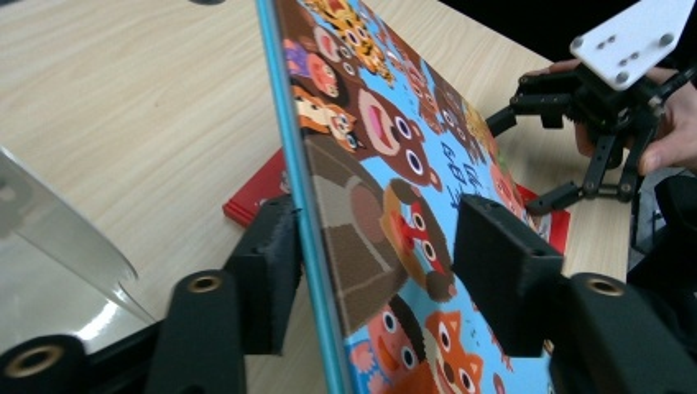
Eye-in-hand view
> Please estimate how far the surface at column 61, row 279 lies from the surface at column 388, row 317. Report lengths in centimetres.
Approx. 22.0 centimetres.
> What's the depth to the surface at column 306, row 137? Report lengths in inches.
Approx. 3.6 inches.
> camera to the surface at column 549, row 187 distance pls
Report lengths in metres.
Approx. 0.351 metres.
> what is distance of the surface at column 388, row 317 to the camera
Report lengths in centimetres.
Approx. 8.7 centimetres.
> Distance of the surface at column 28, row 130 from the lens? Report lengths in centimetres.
Approx. 26.1 centimetres.
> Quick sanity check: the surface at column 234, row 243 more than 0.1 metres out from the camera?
Yes.
